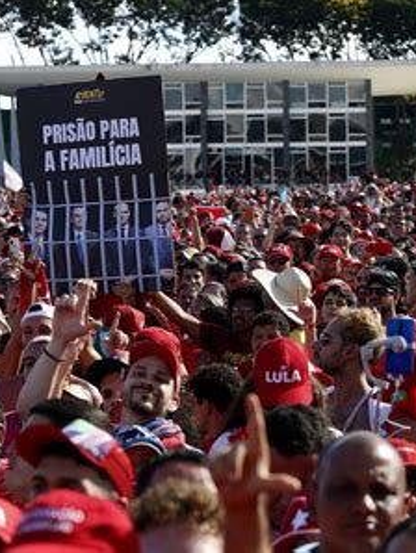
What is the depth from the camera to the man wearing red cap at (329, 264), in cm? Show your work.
Edge pixels: (325, 244), (325, 282)
Real size parallel to the image plane ≈ 25.1 cm
Size in pixels = 282 - 244 = 38 px
Focal length ≈ 2100 px
Distance from the camera = focal length * real size / size in pixels = 2100 * 25.1 / 38 = 1387.1 cm
